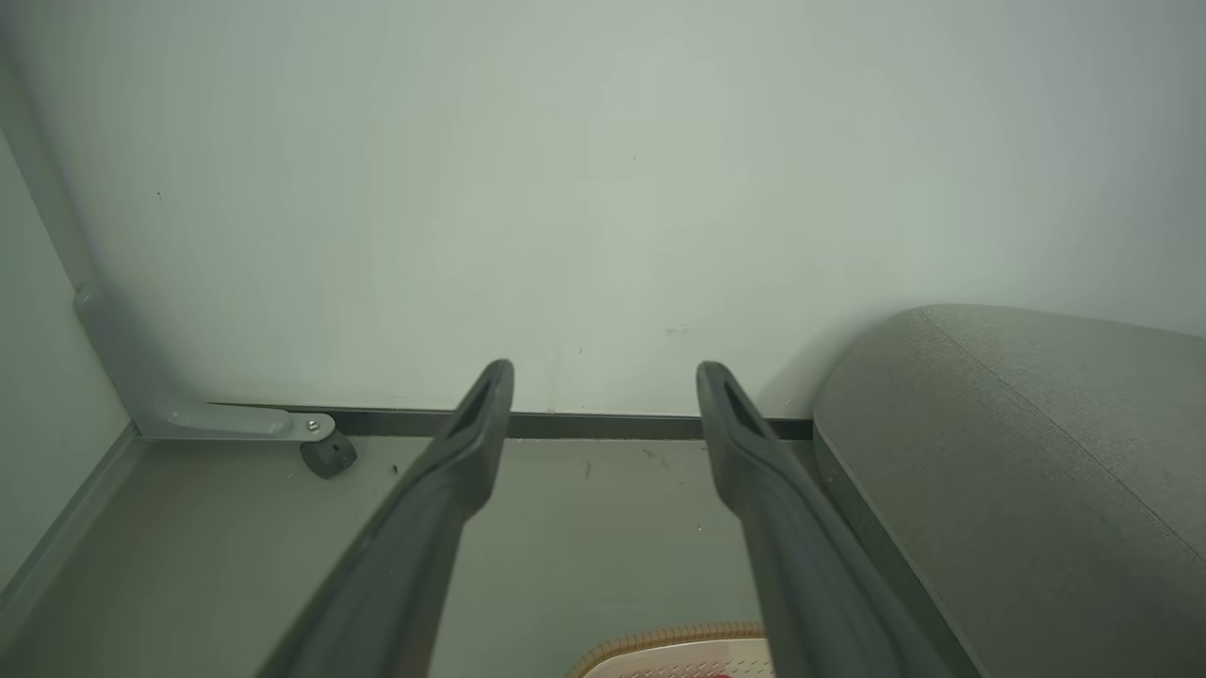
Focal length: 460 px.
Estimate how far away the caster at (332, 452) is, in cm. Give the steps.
Real span ≈ 5.9 cm
Endpoints: (307, 465), (351, 443)
Span in pixels = √((351 − 307)² + (465 − 443)²) = 49 px
Depth = focal length × real span / span in pixels = 460 × 5.9 / 49 = 55.4 cm
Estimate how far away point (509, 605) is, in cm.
51.7
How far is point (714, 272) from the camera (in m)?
0.581
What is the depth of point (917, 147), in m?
0.514
